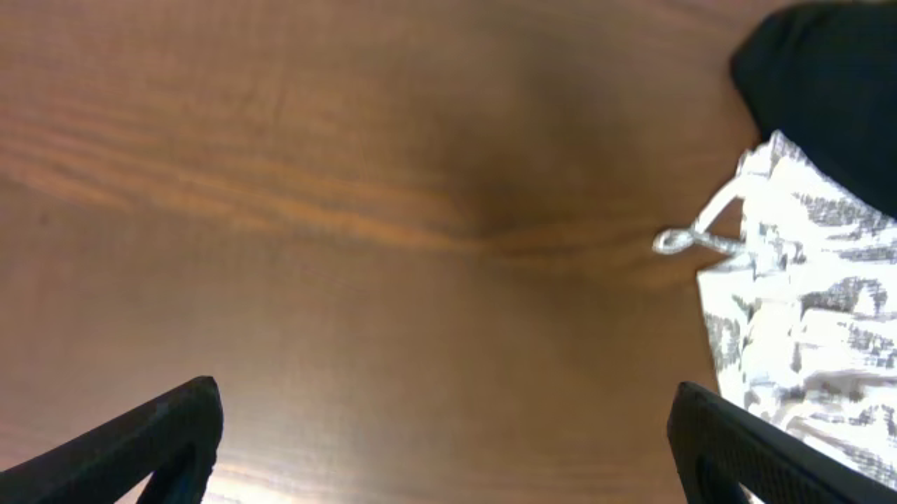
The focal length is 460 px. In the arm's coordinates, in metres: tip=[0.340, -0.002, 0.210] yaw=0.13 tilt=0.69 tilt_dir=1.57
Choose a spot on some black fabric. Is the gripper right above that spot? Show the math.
Black fabric: pixel (815, 63)
Spot straight below the gripper: (408, 383)
Offset right in the picture ≈ 0.311 m
Offset up in the picture ≈ 0.246 m
Picture right, in the arm's axes = (cos(yaw), sin(yaw)) = (cos(0.13), sin(0.13)) = (0.992, 0.130)
Picture up, in the arm's axes = (-sin(yaw), cos(yaw)) = (-0.130, 0.992)
Move = offset right * picture right + offset up * picture up = 0.311 * (0.992, 0.130) + 0.246 * (-0.130, 0.992) = (0.277, 0.284) m
Target = tip + move = (0.340, -0.002) + (0.277, 0.284) = (0.617, 0.282) m
Distance to move = sqrt(0.277^2 + 0.284^2) = 0.397 m
Lined up (within 0.02 m)? 0.397 >= 0.02, so no
